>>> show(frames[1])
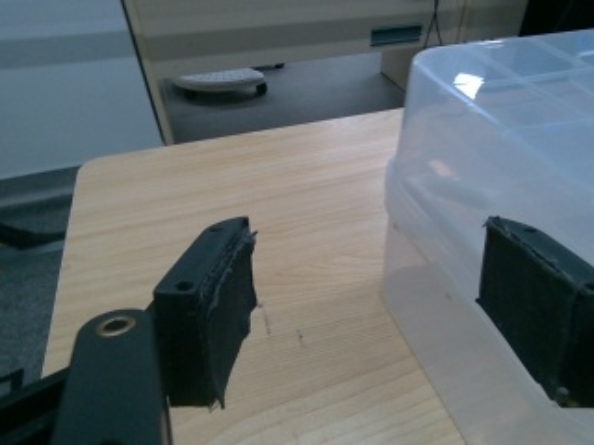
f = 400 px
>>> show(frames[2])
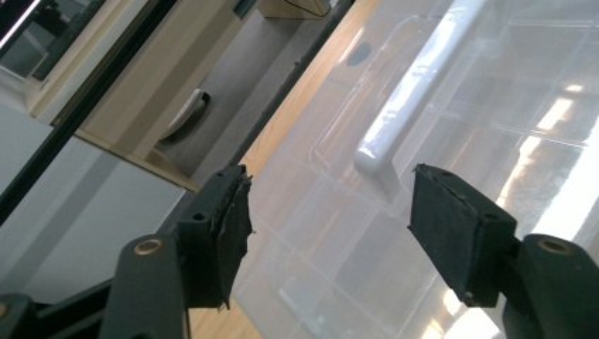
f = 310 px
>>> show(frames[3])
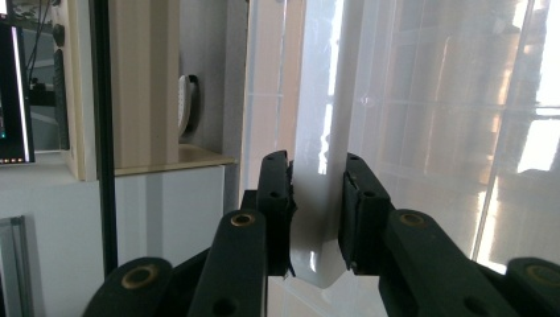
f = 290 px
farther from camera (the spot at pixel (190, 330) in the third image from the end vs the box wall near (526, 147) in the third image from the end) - the box wall near (526, 147) in the third image from the end
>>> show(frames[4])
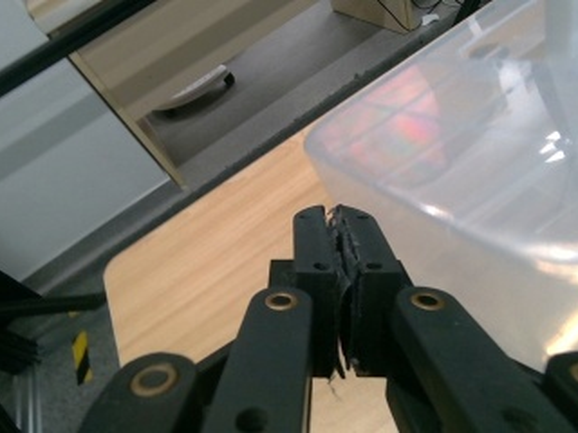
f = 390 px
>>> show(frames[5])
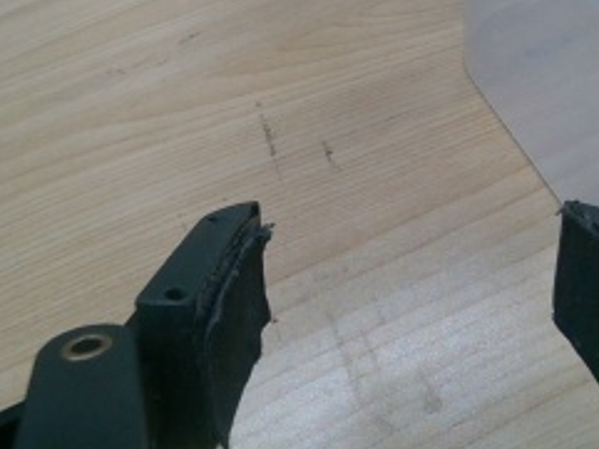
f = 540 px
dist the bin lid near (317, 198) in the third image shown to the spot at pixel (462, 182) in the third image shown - 0.209 metres
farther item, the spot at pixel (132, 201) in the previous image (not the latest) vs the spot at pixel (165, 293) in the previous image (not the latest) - the spot at pixel (132, 201) in the previous image (not the latest)
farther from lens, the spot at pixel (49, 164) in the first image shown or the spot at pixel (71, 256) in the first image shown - the spot at pixel (49, 164) in the first image shown
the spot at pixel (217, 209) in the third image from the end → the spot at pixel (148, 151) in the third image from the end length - 0.485 metres
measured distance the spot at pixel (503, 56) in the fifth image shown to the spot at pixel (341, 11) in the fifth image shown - 0.097 metres
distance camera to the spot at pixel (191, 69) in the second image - 1.358 metres
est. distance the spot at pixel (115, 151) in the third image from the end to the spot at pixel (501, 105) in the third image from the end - 1.343 metres
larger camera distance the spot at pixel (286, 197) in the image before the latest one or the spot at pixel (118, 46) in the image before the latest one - the spot at pixel (118, 46) in the image before the latest one
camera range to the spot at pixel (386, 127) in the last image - 0.215 metres
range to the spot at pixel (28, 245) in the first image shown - 1.227 metres
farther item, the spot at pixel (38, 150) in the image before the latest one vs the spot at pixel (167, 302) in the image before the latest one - the spot at pixel (38, 150) in the image before the latest one
